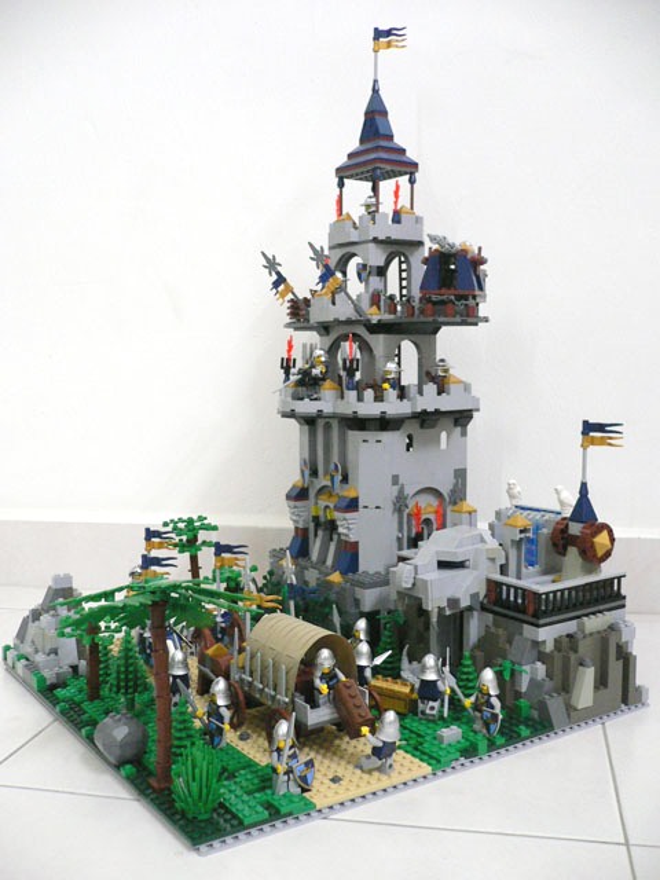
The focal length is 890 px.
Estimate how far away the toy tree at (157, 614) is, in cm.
55.3
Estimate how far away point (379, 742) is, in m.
0.56
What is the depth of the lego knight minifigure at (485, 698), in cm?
62.0
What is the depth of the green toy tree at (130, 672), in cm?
67.2
